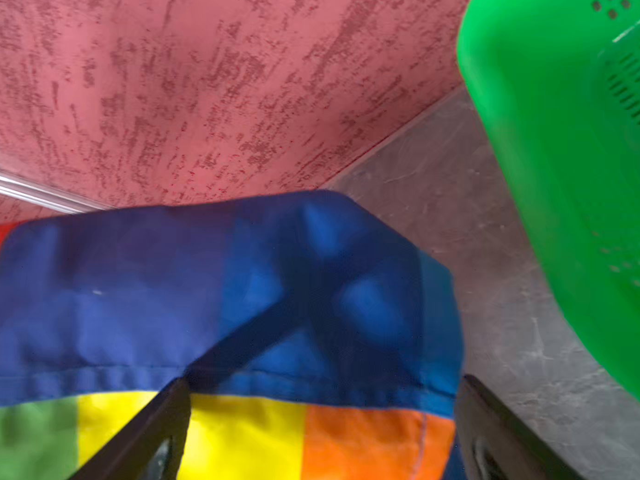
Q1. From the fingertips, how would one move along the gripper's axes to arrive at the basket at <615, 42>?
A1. You'd move 8.0 inches to the right, 3.6 inches up and 6.8 inches forward.

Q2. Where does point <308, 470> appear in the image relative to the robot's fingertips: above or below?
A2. In the image, point <308, 470> is below the robot's fingertips.

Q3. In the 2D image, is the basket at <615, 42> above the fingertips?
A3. Yes.

